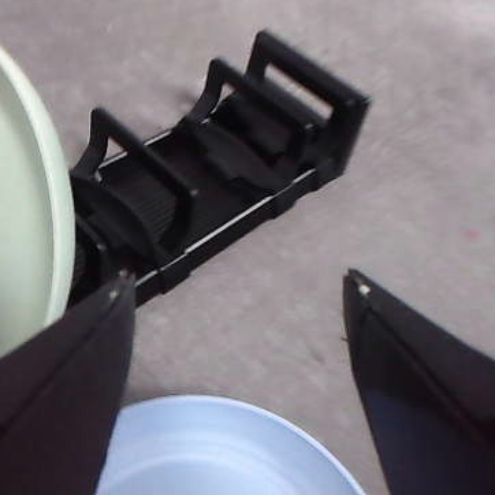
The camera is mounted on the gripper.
**Question:** Where does the blue plate @ column 189, row 443 sit laterally compared with the fingertips?
**Answer:** 27 mm left, more or less.

**Question:** How far in front of the tool tip does the blue plate @ column 189, row 443 sit along the approach axis, ignoring sideways offset?
**Answer:** 147 mm.

**Question:** vertical offset, wrist-cam image, gripper line to the blue plate @ column 189, row 443
**Answer:** Offset is 185 mm down.

